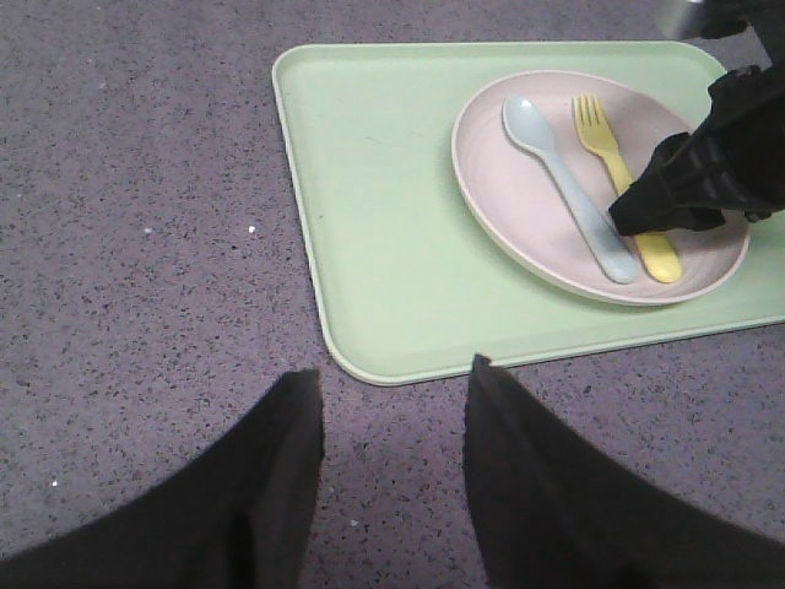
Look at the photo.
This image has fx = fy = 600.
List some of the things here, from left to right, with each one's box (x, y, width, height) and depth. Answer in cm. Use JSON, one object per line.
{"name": "light green tray", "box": [272, 42, 513, 343], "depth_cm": 35.1}
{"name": "light blue spoon", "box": [503, 96, 136, 187], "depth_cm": 42.7}
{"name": "yellow fork", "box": [573, 94, 110, 189], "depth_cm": 44.0}

